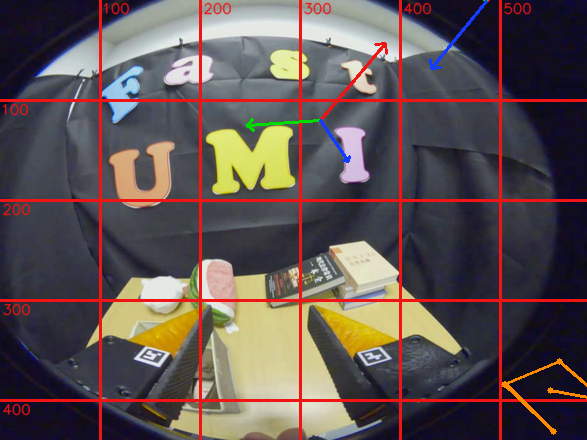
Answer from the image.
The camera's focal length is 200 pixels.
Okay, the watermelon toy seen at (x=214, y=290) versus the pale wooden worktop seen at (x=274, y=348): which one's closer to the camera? The pale wooden worktop is closest.
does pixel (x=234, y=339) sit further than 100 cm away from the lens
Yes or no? No.
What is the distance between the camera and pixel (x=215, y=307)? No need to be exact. Maybe 46 cm.
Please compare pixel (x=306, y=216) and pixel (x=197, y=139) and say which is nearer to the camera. Pixel (x=197, y=139) is closer to the camera.
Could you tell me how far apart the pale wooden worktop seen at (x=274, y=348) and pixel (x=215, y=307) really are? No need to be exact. The distance is about 21 cm.
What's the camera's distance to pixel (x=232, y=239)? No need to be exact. The camera is 84 cm from pixel (x=232, y=239).
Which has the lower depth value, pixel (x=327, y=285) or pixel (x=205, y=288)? Pixel (x=205, y=288) is closer.
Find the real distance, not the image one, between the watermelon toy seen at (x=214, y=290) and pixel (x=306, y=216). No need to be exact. Roughly 55 cm.
